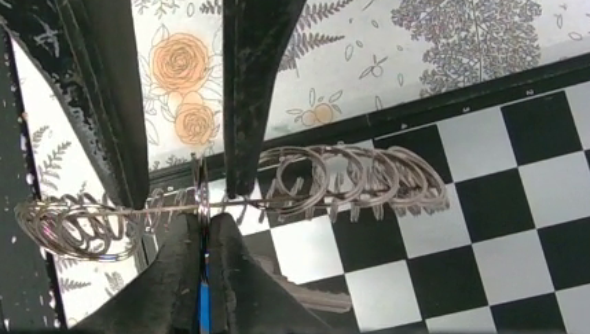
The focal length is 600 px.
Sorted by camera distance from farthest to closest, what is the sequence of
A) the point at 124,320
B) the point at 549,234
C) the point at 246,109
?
the point at 549,234 > the point at 246,109 > the point at 124,320

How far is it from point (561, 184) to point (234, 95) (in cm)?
29.0

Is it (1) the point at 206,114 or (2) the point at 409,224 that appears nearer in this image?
(2) the point at 409,224

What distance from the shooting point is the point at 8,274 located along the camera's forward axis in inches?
15.16

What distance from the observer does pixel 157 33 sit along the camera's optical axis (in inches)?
15.08

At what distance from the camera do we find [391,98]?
1.236 ft

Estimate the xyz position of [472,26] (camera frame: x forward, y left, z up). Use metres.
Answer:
(0.375, -0.106, 0.085)

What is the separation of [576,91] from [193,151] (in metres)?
0.225

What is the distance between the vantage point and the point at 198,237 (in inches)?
4.81

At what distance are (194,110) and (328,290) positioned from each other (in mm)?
140

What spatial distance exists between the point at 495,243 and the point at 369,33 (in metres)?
0.144

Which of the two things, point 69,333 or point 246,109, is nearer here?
point 69,333

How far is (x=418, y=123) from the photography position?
356mm

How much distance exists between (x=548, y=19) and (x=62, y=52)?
340 mm

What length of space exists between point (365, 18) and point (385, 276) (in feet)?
0.517

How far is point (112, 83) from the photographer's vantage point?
0.372 feet

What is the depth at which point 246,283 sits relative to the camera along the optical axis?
0.096 m

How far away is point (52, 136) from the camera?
15.18 inches

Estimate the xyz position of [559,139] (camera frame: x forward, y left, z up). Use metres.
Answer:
(0.352, -0.145, 0.016)

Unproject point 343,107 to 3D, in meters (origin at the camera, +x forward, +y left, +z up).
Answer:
(0.379, -0.029, 0.037)

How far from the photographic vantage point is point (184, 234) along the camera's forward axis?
12.1 cm

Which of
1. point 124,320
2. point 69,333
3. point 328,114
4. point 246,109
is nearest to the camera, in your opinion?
point 69,333

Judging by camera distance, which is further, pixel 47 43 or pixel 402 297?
pixel 402 297
